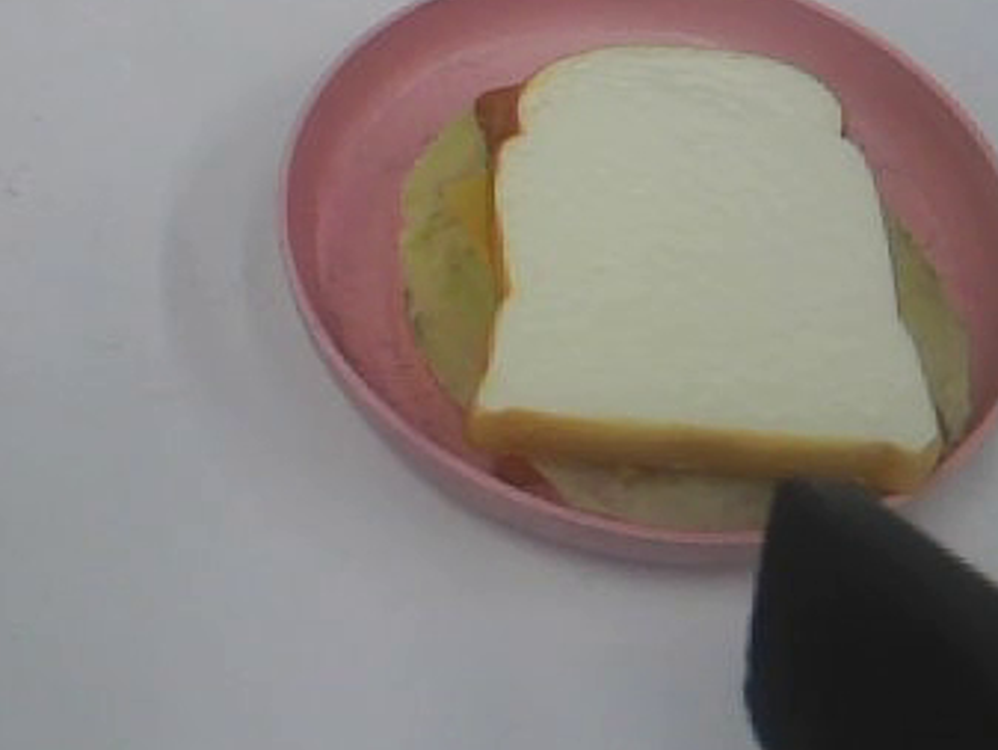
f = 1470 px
Does aligning the hand with the sandwich at (688, 265) involve moving right? Reply YES or NO.
YES
What is the projected distance from the fingertips to the round pink plate at (350, 191) along the approach direction? In centimeters, please. No need to be exact.
32
Say whether the arm needs to shift left or right to align with the round pink plate at (350, 191).
right
how far do the fingers have to go forward to get to the sandwich at (688, 265)
In centimeters, please. No need to be exact.
25
